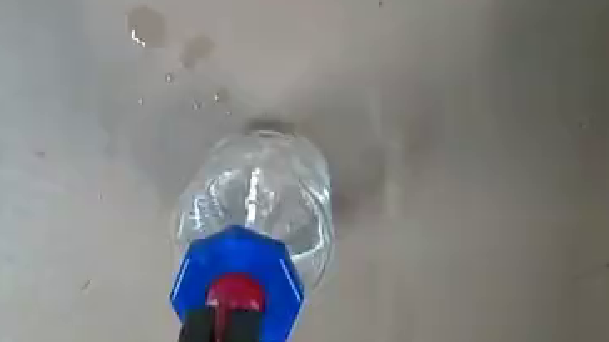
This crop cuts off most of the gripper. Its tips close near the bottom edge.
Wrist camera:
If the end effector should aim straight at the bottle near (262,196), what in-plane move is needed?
Right: 0.9 centimeters and up: 2.0 centimeters.
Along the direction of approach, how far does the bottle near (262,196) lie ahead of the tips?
6.6 centimeters.
